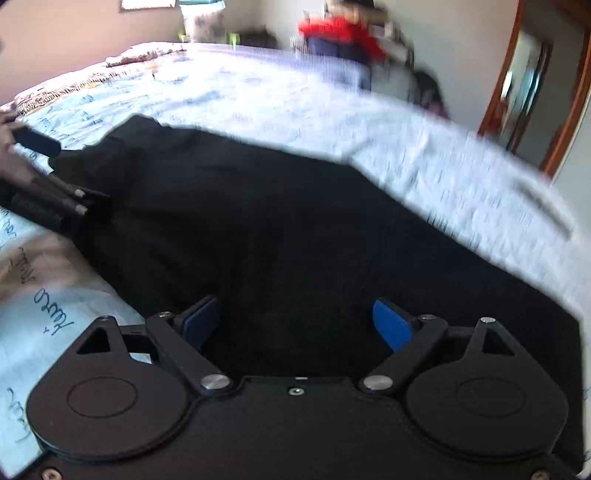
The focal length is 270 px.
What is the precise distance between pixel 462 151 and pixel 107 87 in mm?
997

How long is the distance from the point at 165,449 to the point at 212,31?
2.75m

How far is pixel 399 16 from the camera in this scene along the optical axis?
5.637 feet

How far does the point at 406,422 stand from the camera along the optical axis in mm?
43

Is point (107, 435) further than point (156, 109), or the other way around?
point (156, 109)

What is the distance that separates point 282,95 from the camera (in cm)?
55.2

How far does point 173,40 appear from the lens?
180.2cm

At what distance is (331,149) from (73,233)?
0.31 metres

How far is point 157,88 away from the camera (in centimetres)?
50.6

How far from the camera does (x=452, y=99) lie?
6.399ft

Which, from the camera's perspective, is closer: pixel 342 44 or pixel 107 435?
pixel 107 435

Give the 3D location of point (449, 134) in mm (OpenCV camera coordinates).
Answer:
(385, -269, 586)

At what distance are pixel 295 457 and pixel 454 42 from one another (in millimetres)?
2721

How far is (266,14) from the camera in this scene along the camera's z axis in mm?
2258

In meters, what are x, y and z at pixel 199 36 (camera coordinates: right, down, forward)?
(-0.871, -1.791, 1.809)

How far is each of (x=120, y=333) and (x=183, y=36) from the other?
2.71 meters

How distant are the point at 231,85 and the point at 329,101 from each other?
0.24m

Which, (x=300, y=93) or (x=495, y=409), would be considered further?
(x=300, y=93)

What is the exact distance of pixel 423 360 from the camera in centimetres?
6.5

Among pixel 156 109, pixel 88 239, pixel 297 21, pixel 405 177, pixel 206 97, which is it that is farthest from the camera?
pixel 297 21

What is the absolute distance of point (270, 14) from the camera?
223.7 cm

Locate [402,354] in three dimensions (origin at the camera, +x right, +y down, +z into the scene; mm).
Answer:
(29, 32, 68)

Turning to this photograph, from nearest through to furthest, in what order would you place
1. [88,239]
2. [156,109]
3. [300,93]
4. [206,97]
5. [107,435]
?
[107,435], [88,239], [156,109], [206,97], [300,93]
